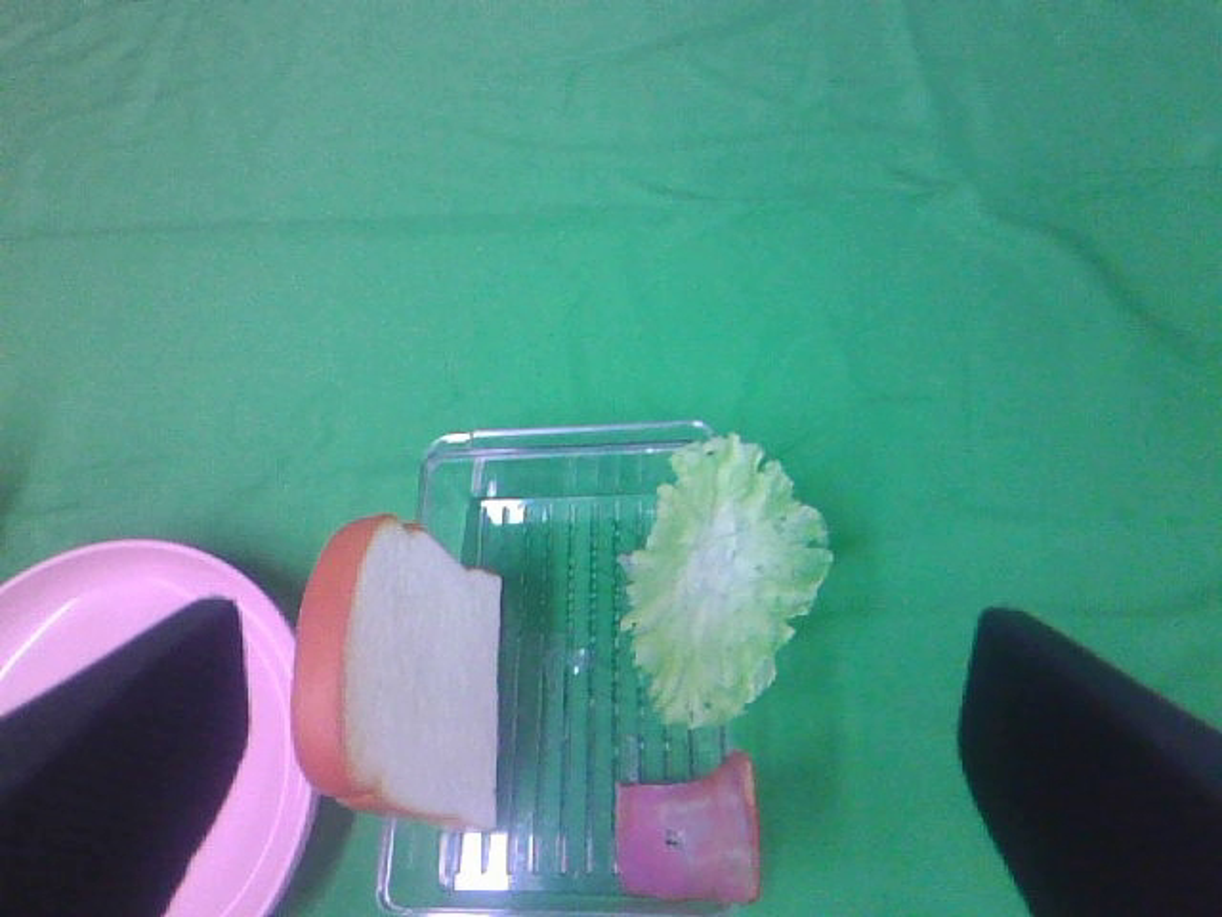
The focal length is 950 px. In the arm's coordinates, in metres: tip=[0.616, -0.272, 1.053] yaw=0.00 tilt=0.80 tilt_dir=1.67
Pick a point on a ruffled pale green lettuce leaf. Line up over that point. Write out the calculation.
Ruffled pale green lettuce leaf: at (732, 562)
Going straight down, the gripper lands at: (673, 806)
Gap right in the picture ~ 0.027 m
Gap up in the picture ~ 0.086 m
Picture right, in the arm's axes = (cos(yaw), sin(yaw)) = (cos(0.00), sin(0.00)) = (1.000, 0.000)
Picture up, in the arm's axes = (-sin(yaw), cos(yaw)) = (0.000, 1.000)
Move = gap right * picture right + gap up * picture up = 0.027 * (1.000, 0.000) + 0.086 * (0.000, 1.000) = (0.027, 0.086) m
New position = tip + move = (0.616, -0.272) + (0.027, 0.086) = (0.643, -0.186) m
Length of the move = sqrt(0.027**2 + 0.086**2) = 0.090 m
Lined up before moving (within 0.02 m)? 0.090 >= 0.02, so no
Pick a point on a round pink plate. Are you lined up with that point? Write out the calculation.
Round pink plate: at (86, 600)
Going straight down, the gripper lands at: (673, 806)
Gap right in the picture ~ -0.279 m
Gap up in the picture ~ 0.098 m
Picture right, in the arm's axes = (cos(yaw), sin(yaw)) = (cos(0.00), sin(0.00)) = (1.000, 0.000)
Picture up, in the arm's axes = (-sin(yaw), cos(yaw)) = (0.000, 1.000)
Move = gap right * picture right + gap up * picture up = -0.279 * (1.000, 0.000) + 0.098 * (0.000, 1.000) = (-0.279, 0.098) m
New position = tip + move = (0.616, -0.272) + (-0.279, 0.098) = (0.337, -0.174) m
Length of the move = sqrt((-0.279)**2 + 0.098**2) = 0.296 m
Lined up (within 0.02 m)? 0.296 >= 0.02, so no
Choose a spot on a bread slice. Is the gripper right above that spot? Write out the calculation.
Bread slice: at (396, 621)
Going straight down, the gripper lands at: (673, 806)
Gap right in the picture ~ -0.094 m
Gap up in the picture ~ 0.057 m
Picture right, in the arm's axes = (cos(yaw), sin(yaw)) = (cos(0.00), sin(0.00)) = (1.000, 0.000)
Picture up, in the arm's axes = (-sin(yaw), cos(yaw)) = (0.000, 1.000)
Move = gap right * picture right + gap up * picture up = -0.094 * (1.000, 0.000) + 0.057 * (0.000, 1.000) = (-0.094, 0.057) m
New position = tip + move = (0.616, -0.272) + (-0.094, 0.057) = (0.522, -0.215) m
Length of the move = sqrt((-0.094)**2 + 0.057**2) = 0.110 m
Lined up (within 0.02 m)? 0.110 >= 0.02, so no
